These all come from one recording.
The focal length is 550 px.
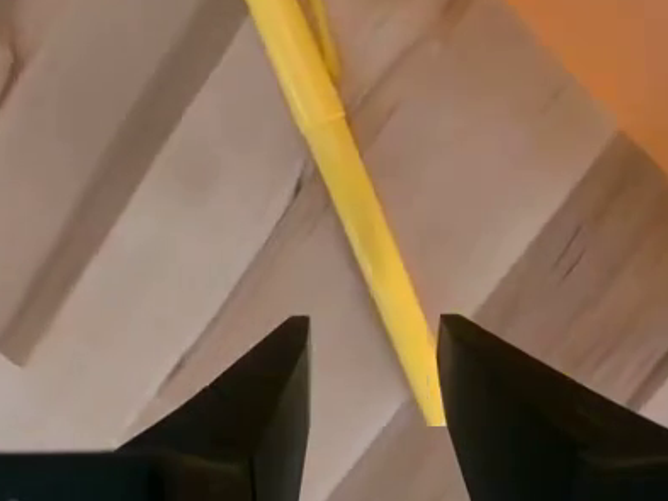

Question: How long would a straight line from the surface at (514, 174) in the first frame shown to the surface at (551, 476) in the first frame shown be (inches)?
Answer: 3 in

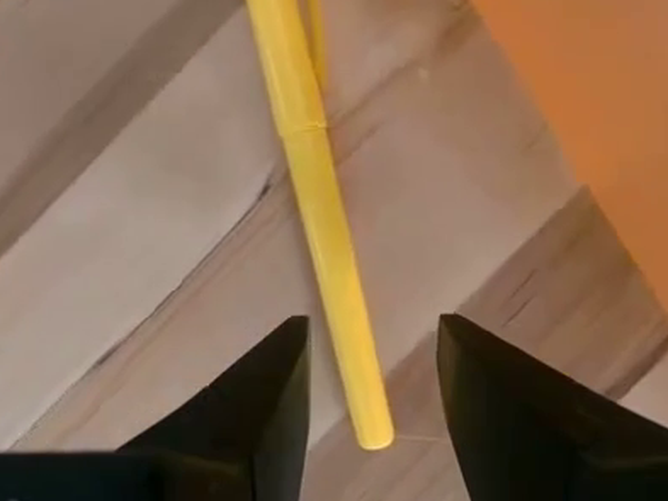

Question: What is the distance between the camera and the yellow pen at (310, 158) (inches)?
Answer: 5 in

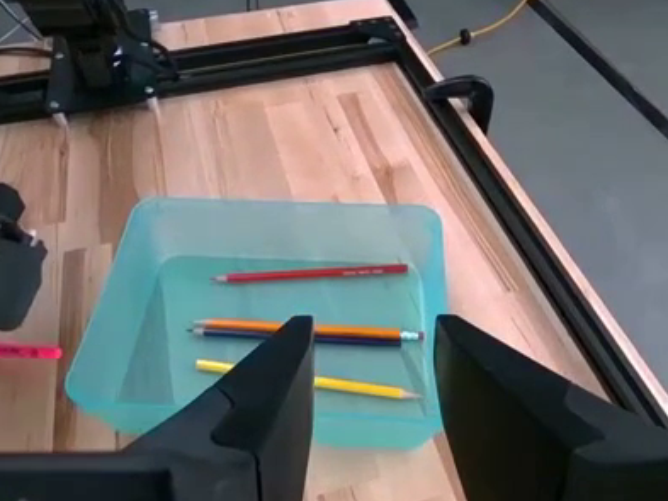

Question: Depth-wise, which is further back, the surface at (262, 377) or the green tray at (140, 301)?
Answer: the green tray at (140, 301)

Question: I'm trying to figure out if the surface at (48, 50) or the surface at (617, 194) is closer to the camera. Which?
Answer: the surface at (48, 50)

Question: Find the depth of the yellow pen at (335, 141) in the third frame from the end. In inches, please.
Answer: 5 in

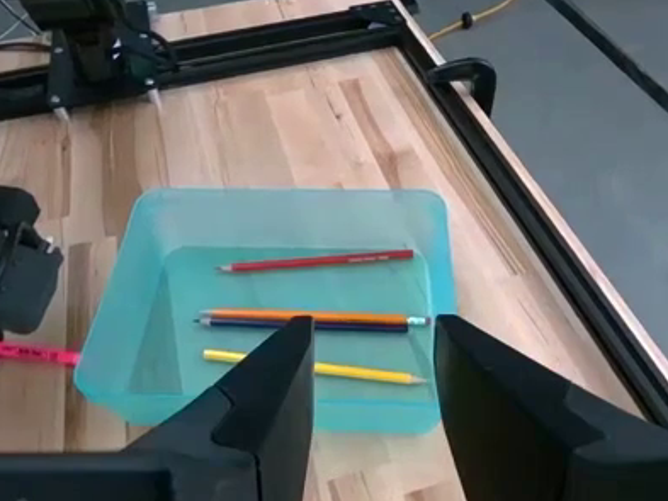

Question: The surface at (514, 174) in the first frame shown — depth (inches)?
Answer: 5 in

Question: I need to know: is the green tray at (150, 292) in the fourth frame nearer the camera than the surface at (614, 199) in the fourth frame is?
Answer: yes

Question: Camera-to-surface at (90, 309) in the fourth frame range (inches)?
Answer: 18 in

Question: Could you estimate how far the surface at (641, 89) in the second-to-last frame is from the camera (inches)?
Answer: 85 in

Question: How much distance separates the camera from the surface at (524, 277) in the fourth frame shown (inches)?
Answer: 19 in

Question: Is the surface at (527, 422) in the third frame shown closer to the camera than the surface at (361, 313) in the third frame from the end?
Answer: yes

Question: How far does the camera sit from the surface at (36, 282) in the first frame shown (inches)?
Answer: 6 in

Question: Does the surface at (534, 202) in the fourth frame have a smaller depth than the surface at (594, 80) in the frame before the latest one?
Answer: yes

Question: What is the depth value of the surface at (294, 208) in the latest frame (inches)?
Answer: 19 in

